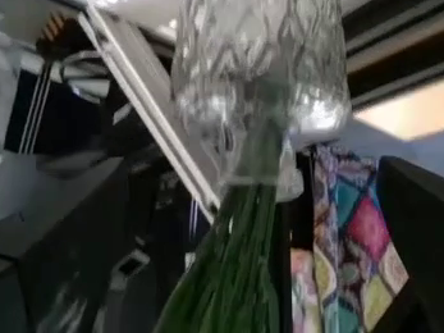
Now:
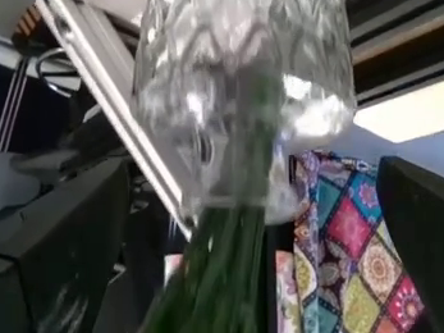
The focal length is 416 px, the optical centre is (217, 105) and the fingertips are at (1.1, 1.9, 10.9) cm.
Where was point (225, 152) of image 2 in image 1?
[245, 143]
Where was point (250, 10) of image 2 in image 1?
[263, 32]
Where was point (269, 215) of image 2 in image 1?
[280, 193]
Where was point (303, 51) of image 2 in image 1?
[305, 64]
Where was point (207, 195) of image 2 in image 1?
[233, 177]
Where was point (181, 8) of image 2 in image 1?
[209, 30]
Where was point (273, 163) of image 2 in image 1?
[283, 150]
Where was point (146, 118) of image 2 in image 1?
[180, 118]
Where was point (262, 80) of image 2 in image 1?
[273, 86]
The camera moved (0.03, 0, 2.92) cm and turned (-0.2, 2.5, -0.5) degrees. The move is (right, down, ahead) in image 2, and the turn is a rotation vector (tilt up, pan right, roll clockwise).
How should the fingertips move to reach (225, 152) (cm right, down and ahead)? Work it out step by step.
Same point in image 1: (245, 143)
Lens distortion: small, but there's too little parallax to triangulate reliably
Depth by eye ≈ 9.8 cm
Right of the camera = (x − centre x) × depth ÷ focal length = (225 − 217) × 9.8 ÷ 416 = 0.2 cm
Down from the camera = (y − centre y) × depth ÷ focal length = (152 − 105) × 9.8 ÷ 416 = 1.1 cm
From the fingertips = (right, down, depth) − fingertips = (0.2, 1.1, 9.8) − (1.1, 1.9, 10.9) = (-0.9, -0.8, -1.1) cm
Between the fingers? maybe
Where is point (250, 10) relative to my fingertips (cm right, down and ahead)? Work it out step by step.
Same point in image 1: (263, 32)
Lens distortion: small
With the camera's turn undone = (263, 32) rotated by (0.2, -2.5, 0.5) degrees = (245, 31)
Parallax in y = 31 − 10 = 21 px
Pixels from centre = 31 − 105 = -74 px
Depth = (focal length × move down − pixels from centre × move ahead) ÷ parallax = (416 × 0 − (-74) × 2.92) ÷ 21 = (0 − (-216.08)) ÷ 21 = 216.08 ÷ 21 = 10.3 cm
Right of the camera = (x − centre x) × depth ÷ focal length = (250 − 217) × 10.3 ÷ 416 = 0.8 cm
Down from the camera = (y − centre y) × depth ÷ focal length = (10 − 105) × 10.3 ÷ 416 = -2.4 cm
From the fingertips = (right, down, depth) − fingertips = (0.8, -2.4, 10.3) − (1.1, 1.9, 10.9) = (-0.3, -4.3, -0.6) cm
Between the fingers? no
